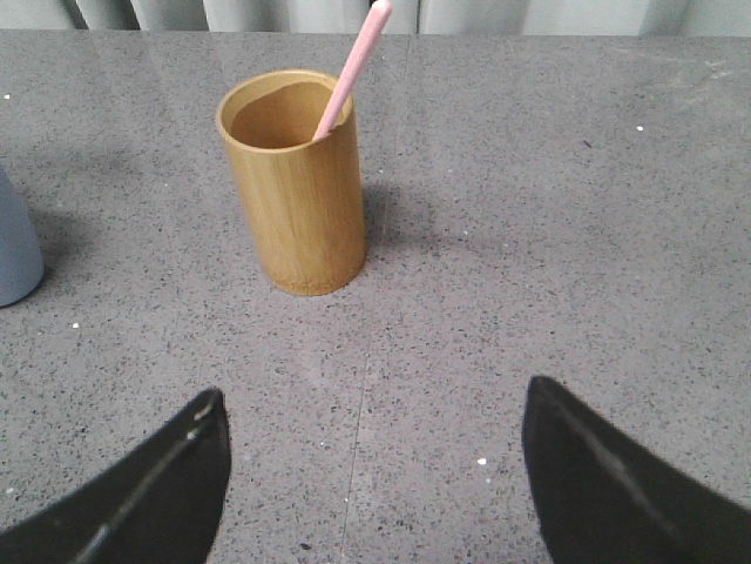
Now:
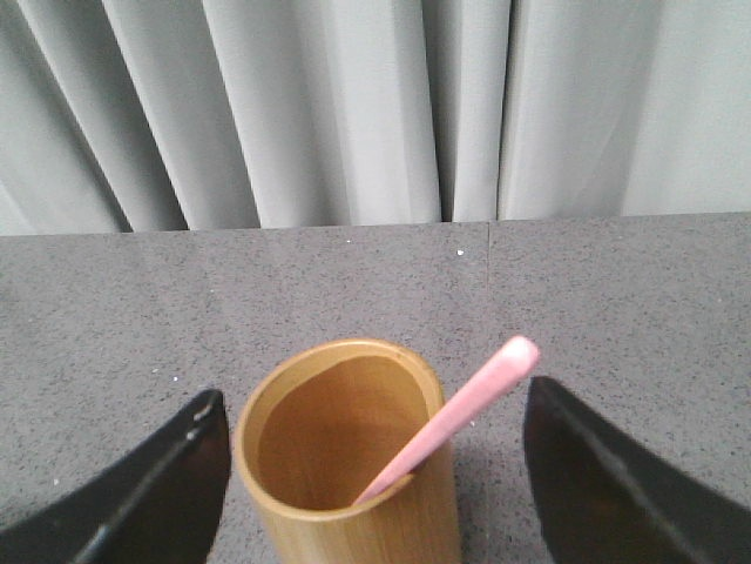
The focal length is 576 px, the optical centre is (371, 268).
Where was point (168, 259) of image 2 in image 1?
[126, 52]
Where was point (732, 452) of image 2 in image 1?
[553, 187]
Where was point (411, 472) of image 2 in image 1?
[329, 131]
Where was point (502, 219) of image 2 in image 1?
[421, 33]
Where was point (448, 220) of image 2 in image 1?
hidden
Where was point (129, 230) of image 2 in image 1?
[85, 28]
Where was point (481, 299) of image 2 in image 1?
[397, 92]
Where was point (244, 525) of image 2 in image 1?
[213, 229]
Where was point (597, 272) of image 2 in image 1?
[489, 75]
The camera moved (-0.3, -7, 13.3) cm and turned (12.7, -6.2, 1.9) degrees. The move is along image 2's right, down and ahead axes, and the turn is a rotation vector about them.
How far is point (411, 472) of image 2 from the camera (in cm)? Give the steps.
In image 1: (329, 131)
Lens distortion: small
With the camera's turn undone = (329, 131) rotated by (-12.7, 6.2, -1.9) degrees = (390, 262)
Disparity in y = 262 - 472 = -210 px
Pixels from centre = 262 - 268 = -6 px
Depth = (focal length * move down - pixels from centre * move ahead) / disparity = (576 * (-7) - (-6) * 13.3) / (-210) = (-4032 - (-79.8)) / (-210) = -3952.2 / (-210) = 18.8 cm
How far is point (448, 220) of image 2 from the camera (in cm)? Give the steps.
In image 1: hidden, so can't triangulate
Estimated depth ~ 56.9 cm
